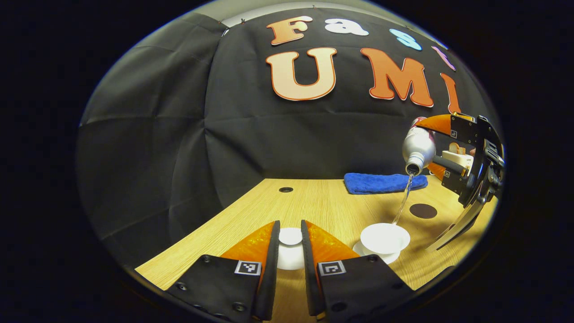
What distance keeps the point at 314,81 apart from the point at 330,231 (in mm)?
620

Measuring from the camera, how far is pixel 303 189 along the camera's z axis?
0.566m

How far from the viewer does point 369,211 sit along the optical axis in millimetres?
339

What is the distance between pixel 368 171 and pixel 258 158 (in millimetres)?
517

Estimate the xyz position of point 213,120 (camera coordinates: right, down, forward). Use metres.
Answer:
(-0.358, -0.242, 0.602)

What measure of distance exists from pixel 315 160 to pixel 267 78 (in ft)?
1.585

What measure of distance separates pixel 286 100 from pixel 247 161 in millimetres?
369

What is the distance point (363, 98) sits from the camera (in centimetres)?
47.4

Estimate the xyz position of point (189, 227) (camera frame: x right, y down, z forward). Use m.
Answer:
(-0.437, 0.315, 0.469)

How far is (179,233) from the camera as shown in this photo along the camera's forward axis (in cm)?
41.0

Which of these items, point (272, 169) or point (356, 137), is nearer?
point (356, 137)

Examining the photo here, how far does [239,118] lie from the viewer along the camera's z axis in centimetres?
60.3

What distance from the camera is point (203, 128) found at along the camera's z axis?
584 mm

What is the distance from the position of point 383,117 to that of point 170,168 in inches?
34.76

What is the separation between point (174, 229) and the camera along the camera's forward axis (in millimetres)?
390

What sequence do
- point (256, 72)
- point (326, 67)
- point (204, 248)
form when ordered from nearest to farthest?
point (204, 248), point (326, 67), point (256, 72)

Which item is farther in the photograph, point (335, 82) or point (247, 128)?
point (247, 128)

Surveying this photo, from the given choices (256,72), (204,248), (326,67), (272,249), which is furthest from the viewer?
(256,72)

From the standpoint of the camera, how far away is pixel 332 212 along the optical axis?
1.207 ft

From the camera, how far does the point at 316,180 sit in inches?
26.31

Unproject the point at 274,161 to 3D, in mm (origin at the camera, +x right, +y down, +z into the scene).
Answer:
(-59, -16, 665)

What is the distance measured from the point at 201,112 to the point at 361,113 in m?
0.717

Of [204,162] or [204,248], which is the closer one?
[204,248]
